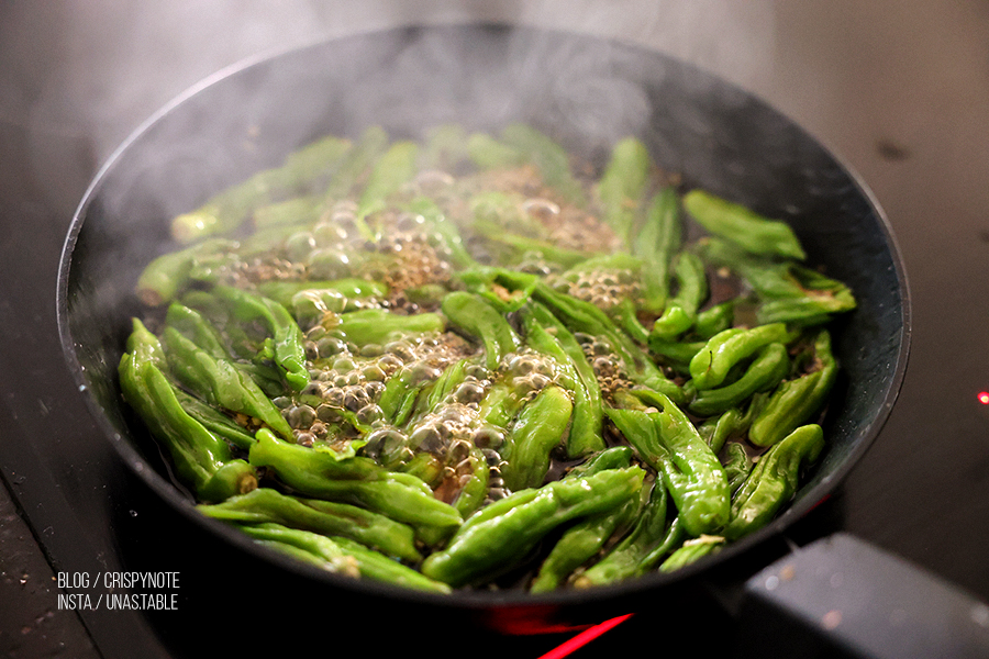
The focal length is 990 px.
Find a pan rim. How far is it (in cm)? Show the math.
Position in the image: (478, 595)
Edge pixels: (56, 312), (887, 417)
Span in the image = √((887 - 56)² + (417 - 312)²) = 838 px
Real span ≈ 22.9 cm
Depth = focal length × real span / span in the image = 990 × 22.9 / 838 = 27.1 cm
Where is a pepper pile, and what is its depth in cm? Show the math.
Position in the image: (482, 360)
Edge pixels: (131, 344), (834, 377)
Span in the image = √((834 - 131)² + (377 - 344)²) = 704 px
Real span ≈ 24.9 cm
Depth = focal length × real span / span in the image = 990 × 24.9 / 704 = 35.0 cm
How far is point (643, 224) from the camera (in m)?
0.425
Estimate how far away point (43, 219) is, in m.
0.400
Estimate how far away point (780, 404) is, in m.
0.341
